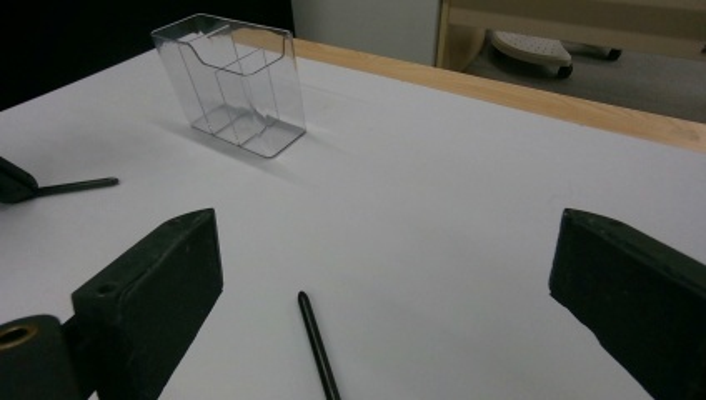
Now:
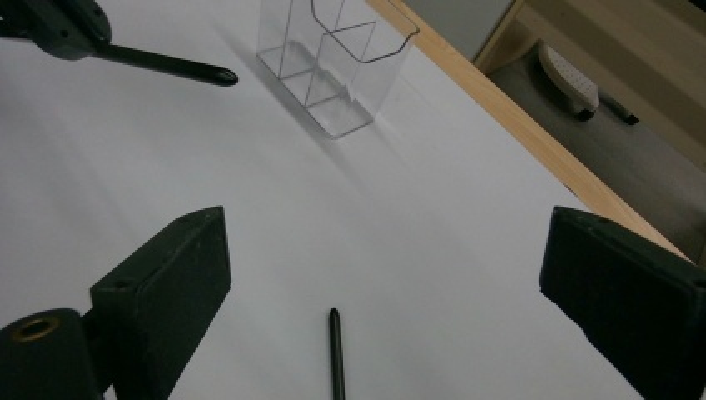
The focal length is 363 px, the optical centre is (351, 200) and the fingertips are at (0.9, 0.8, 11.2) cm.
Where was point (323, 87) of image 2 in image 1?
[254, 125]
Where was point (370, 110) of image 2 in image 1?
[299, 124]
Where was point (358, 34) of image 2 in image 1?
[251, 59]
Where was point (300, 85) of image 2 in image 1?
[228, 129]
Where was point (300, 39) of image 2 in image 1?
[220, 99]
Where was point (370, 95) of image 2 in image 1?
[292, 112]
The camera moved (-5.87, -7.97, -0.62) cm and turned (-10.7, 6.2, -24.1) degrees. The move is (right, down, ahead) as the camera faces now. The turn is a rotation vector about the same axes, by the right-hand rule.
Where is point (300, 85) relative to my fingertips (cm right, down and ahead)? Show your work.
Same point in image 1: (228, 129)
Lens distortion: small
With the camera's turn undone = (228, 129) rotated by (10.7, -6.2, 24.1) degrees = (233, -7)
Parallax in y = -7 - 85 = -92 px
Pixels from centre = -7 - 200 = -207 px
Depth = (focal length · move down - pixels from centre · move ahead) / parallax = (363 · (-7.97) - (-207) · (-0.62)) / (-92) = (-2893.11 - 128.34) / (-92) = -3021.45 / (-92) = 32.8 cm
Right of the camera = (x - centre x) · depth / focal length = (300 - 351) · 32.8 / 363 = -4.6 cm
Down from the camera = (y - centre y) · depth / focal length = (85 - 200) · 32.8 / 363 = -10.4 cm
Offset = (right, down, depth) - fingertips = (-4.6, -10.4, 32.8) - (0.9, 0.8, 11.2) = (-5.5, -11.2, 21.6) cm
Between the fingers? no
